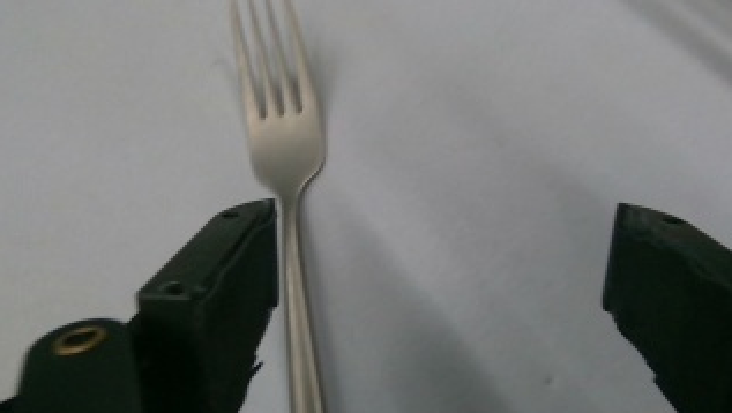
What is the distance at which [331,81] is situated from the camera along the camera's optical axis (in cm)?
16.5

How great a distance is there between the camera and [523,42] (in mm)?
164

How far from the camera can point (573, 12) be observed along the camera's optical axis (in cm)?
16.7

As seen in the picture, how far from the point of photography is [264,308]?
9.2cm

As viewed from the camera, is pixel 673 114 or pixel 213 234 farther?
pixel 673 114

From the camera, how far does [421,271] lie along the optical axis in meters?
0.139

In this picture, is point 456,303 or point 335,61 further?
point 335,61

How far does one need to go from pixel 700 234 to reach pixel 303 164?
0.347ft

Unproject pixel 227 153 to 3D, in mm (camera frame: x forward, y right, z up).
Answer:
(159, -43, 17)

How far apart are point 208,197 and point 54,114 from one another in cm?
6.6

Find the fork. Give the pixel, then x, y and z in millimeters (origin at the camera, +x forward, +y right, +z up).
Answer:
[280,134], at (159, -27, 22)

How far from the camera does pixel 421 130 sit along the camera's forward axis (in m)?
0.156

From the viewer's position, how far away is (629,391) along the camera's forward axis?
0.122 metres

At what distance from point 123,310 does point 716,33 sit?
20.4 cm

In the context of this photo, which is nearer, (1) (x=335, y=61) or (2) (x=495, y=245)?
(2) (x=495, y=245)

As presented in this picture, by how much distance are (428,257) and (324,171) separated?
0.041 meters

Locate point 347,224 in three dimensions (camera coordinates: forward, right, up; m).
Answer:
(0.146, -0.005, -0.005)

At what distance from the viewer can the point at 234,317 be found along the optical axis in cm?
7.8
